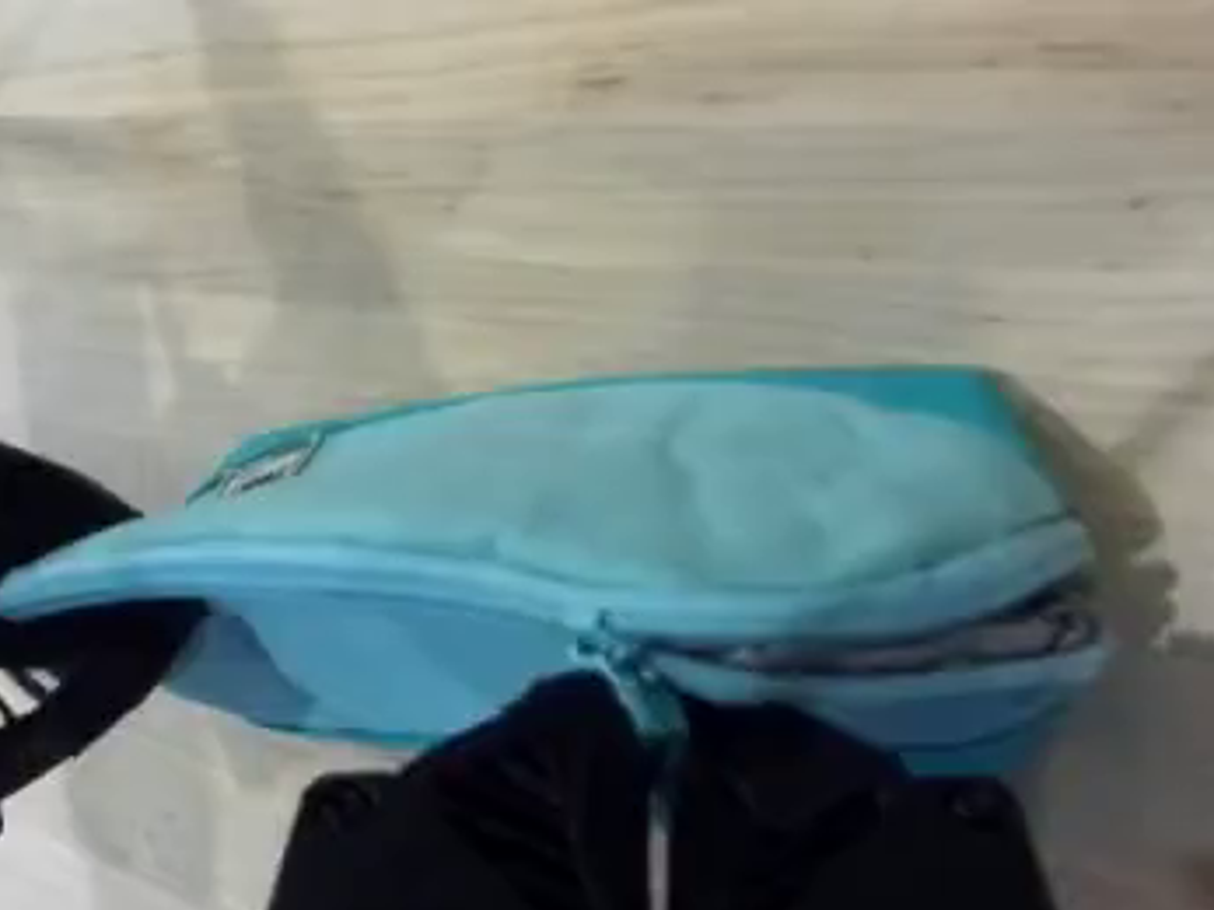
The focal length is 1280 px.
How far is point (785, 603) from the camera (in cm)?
19.7
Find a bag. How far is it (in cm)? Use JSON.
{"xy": [893, 593], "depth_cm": 20.1}
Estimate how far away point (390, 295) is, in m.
0.32
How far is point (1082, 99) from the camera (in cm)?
23.2
